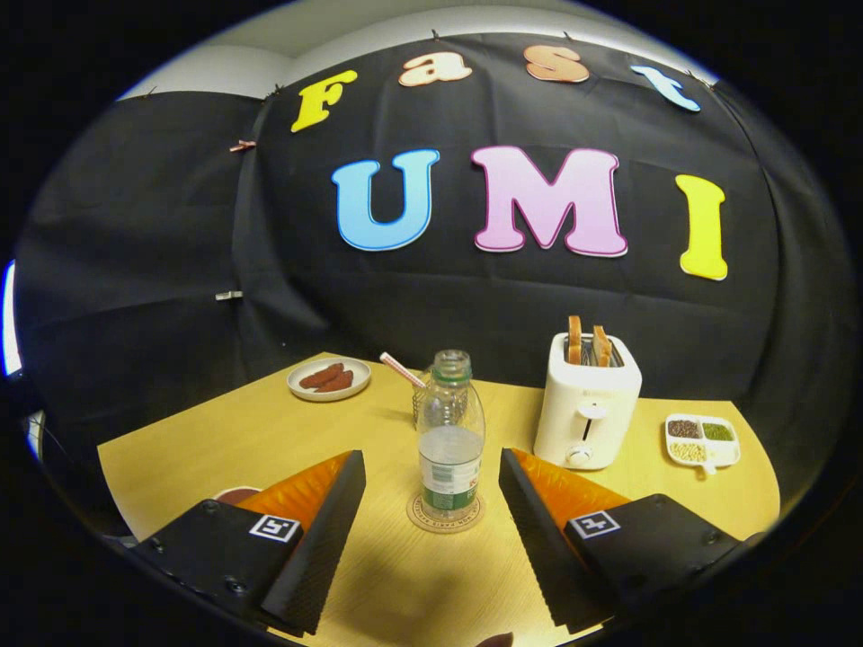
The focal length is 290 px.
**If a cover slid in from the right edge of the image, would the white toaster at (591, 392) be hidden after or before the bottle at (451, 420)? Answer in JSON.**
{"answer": "before"}

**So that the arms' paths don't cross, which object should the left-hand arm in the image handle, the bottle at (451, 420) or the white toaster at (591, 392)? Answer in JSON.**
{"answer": "the bottle"}

